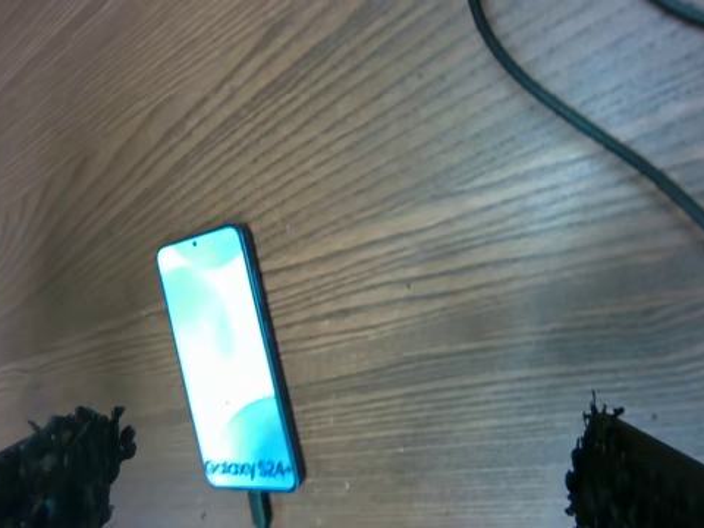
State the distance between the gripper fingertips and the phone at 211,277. approx 20.9 centimeters
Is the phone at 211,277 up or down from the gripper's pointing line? down
